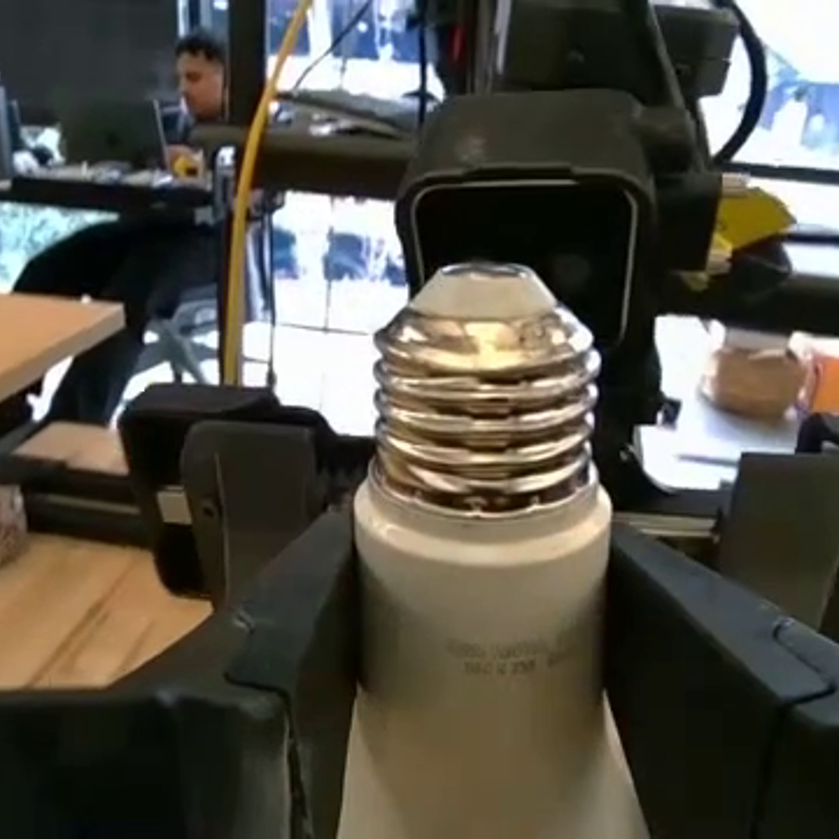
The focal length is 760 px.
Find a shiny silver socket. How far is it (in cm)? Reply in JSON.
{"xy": [488, 364], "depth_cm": 8.3}
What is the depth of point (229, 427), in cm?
16.6
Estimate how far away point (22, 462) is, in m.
0.638
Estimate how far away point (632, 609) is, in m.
0.091
